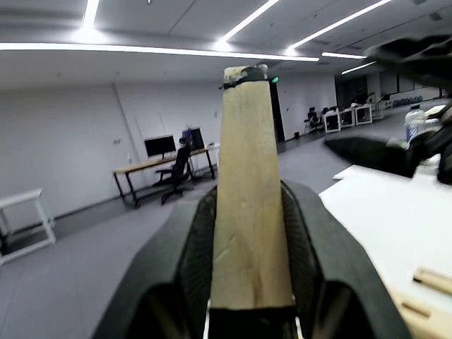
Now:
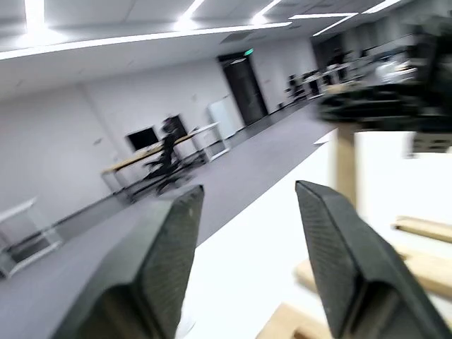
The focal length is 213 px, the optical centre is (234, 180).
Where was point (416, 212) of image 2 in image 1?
[436, 267]
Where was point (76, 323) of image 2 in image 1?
on the gripper
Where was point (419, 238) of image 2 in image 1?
[439, 294]
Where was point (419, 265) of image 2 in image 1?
[438, 323]
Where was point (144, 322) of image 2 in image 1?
on the gripper
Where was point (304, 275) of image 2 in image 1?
hidden
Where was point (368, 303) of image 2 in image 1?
on the gripper
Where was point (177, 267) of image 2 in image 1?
on the gripper
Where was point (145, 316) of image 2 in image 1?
on the gripper
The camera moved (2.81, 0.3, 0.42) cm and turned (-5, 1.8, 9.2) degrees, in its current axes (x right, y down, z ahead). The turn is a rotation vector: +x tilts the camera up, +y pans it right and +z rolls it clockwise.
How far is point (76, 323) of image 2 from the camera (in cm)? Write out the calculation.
Same point in image 1: it moves with the camera, so can't triangulate
Depth ≈ 4.5 cm
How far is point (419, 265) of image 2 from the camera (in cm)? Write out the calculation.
Same point in image 1: (438, 323)
Lens distortion: too large to triangulate
Depth ≈ 25.7 cm
